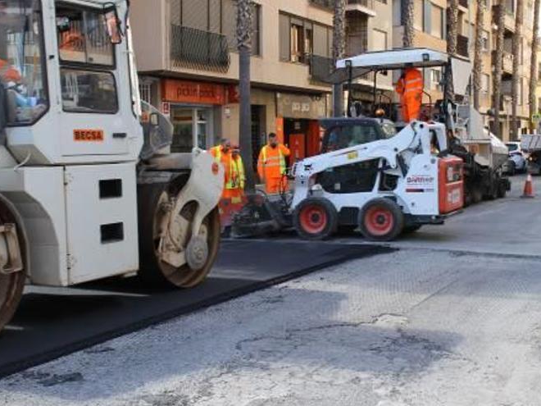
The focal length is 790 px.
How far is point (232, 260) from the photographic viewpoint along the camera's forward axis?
34.9 feet

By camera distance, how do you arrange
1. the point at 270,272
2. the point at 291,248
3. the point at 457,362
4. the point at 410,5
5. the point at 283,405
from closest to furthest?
the point at 283,405 < the point at 457,362 < the point at 270,272 < the point at 291,248 < the point at 410,5

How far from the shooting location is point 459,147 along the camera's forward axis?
1778 centimetres

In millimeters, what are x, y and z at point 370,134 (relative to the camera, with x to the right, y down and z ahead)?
(1665, -1128, 13027)

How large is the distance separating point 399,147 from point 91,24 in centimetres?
659

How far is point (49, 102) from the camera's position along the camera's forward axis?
259 inches

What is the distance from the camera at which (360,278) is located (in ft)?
30.8

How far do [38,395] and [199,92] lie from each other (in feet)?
73.5

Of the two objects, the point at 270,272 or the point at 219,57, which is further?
the point at 219,57

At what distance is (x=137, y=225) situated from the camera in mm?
7650

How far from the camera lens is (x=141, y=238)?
313 inches

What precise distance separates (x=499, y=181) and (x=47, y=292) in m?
15.9

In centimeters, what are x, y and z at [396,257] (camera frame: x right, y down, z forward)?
(176, 77, 1099)

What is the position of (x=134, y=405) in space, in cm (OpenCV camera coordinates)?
(-85, 127, 495)

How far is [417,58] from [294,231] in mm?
3962

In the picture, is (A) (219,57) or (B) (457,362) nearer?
(B) (457,362)

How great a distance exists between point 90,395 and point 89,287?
12.0 ft

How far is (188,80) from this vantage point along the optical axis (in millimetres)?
26396

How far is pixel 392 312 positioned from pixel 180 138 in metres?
20.2

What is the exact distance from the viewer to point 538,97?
7974 cm

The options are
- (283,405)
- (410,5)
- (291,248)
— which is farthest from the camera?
(410,5)

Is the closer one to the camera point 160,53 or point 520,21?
point 160,53

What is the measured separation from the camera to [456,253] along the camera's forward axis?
11410mm
